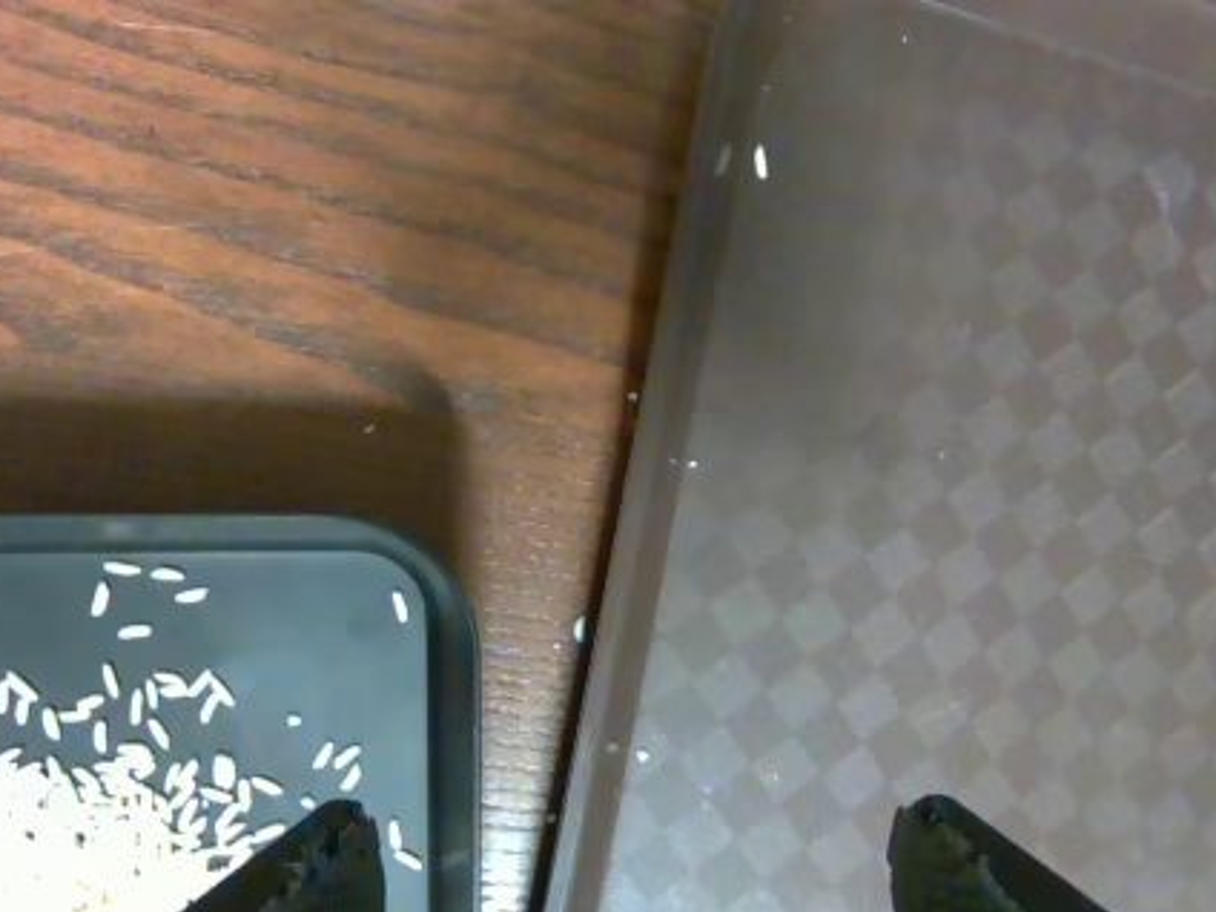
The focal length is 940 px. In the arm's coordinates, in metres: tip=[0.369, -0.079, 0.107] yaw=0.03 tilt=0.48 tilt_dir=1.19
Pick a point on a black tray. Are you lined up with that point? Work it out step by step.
Black tray: at (357, 669)
Going straight down, the gripper lands at: (520, 657)
Error right in the picture ≈ -0.036 m
Error up in the picture ≈ -0.002 m
Picture right, in the arm's axes = (cos(yaw), sin(yaw)) = (cos(0.03), sin(0.03)) = (1.000, 0.030)
Picture up, in the arm's axes = (-sin(yaw), cos(yaw)) = (-0.030, 1.000)
Move = error right × picture right + error up × picture up = -0.036 × (1.000, 0.030) + (-0.002) × (-0.030, 1.000) = (-0.036, -0.003) m
New position = tip + move = (0.369, -0.079) + (-0.036, -0.003) = (0.333, -0.082) m
Length of the move = √((-0.036)² + (-0.003)²) = 0.036 m
Lined up (within 0.02 m)? 0.036 ≥ 0.02, so no
